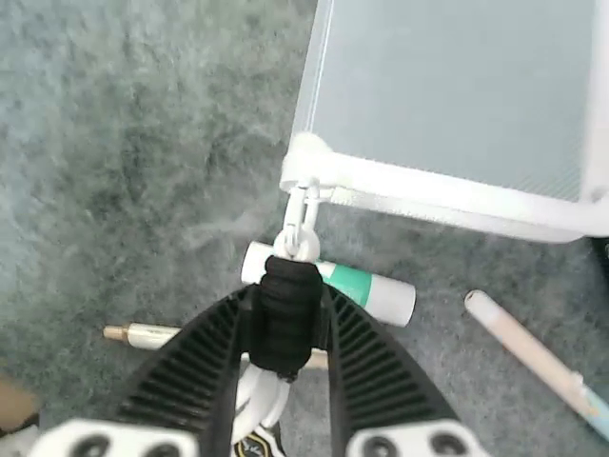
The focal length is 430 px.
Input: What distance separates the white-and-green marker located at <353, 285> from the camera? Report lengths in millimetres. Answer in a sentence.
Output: The white-and-green marker located at <353, 285> sits 200 millimetres from the camera.
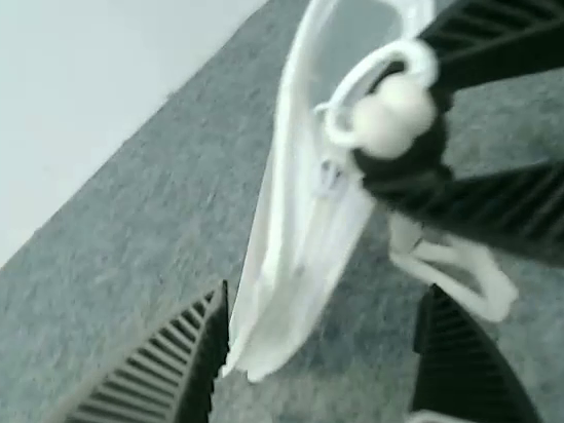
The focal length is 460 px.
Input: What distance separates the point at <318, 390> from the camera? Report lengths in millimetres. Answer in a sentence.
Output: The point at <318, 390> sits 258 millimetres from the camera.
